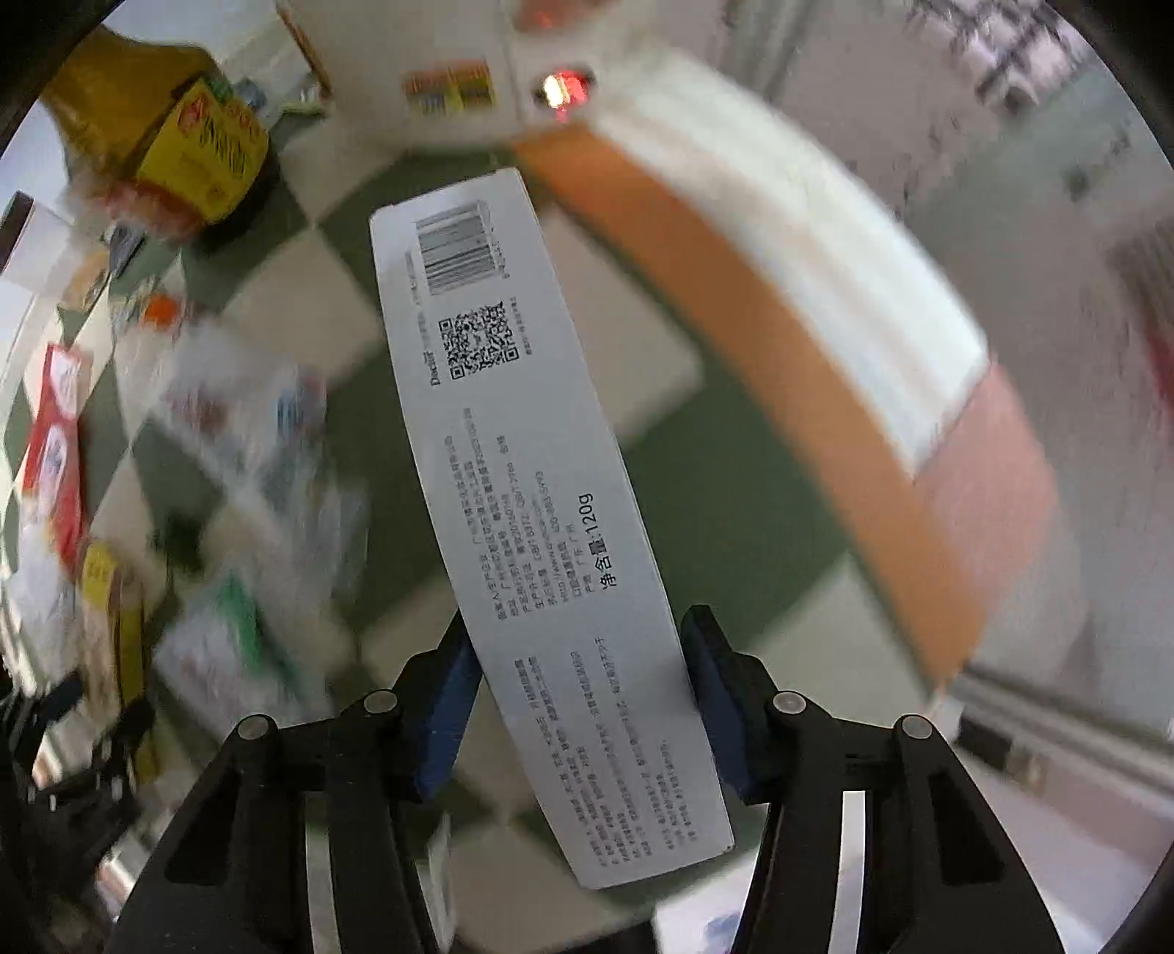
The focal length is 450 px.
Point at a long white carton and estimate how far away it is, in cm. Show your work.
Location: (513, 456)
Endpoints: (445, 565), (637, 505)
Size in pixels = √((637 - 445)² + (565 - 505)²) = 201 px
True size ≈ 4.3 cm
Distance from the camera = focal length × true size / size in pixels = 450 × 4.3 / 201 = 9.6 cm
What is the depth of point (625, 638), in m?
0.09
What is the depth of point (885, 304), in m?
0.14
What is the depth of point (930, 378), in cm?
13.6
